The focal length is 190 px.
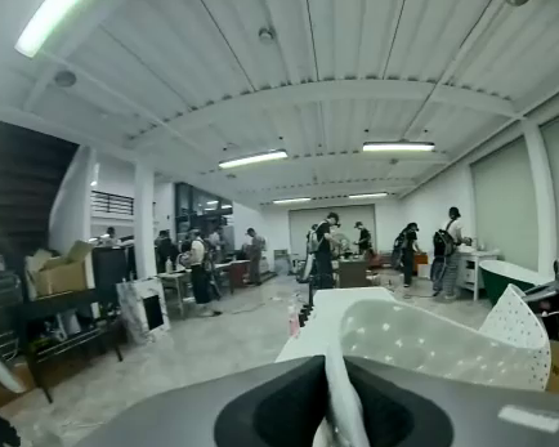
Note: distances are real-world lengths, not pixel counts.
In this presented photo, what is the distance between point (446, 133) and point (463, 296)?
9.769ft

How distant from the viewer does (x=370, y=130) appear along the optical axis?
2945mm

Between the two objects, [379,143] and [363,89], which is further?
[379,143]

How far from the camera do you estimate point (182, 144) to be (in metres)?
3.229

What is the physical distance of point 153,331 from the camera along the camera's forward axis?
2.225 metres

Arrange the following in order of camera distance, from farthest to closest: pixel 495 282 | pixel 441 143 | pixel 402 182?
pixel 402 182 > pixel 441 143 > pixel 495 282

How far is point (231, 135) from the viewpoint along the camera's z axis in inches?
124.49

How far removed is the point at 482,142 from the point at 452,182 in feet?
4.465

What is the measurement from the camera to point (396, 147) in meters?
2.730

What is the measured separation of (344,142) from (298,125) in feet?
3.259

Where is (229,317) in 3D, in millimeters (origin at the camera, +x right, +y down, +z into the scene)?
(-867, 1501, 2984)

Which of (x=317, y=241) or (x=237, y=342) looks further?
(x=317, y=241)

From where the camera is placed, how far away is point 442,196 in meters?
3.736

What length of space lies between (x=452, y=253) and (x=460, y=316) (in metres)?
1.139

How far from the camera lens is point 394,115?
244.3cm

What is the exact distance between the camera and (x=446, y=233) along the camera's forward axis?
2.447 meters

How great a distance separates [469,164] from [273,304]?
488.4cm

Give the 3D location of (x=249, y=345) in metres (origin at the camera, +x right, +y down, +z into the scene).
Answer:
(-0.400, 1.361, 1.961)

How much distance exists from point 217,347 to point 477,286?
13.072 ft

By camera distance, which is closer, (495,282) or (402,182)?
(495,282)

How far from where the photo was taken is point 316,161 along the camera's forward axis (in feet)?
13.743

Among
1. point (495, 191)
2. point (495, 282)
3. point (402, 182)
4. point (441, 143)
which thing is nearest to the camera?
point (495, 282)

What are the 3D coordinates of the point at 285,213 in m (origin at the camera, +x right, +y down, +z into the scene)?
(0.155, -0.290, 5.505)
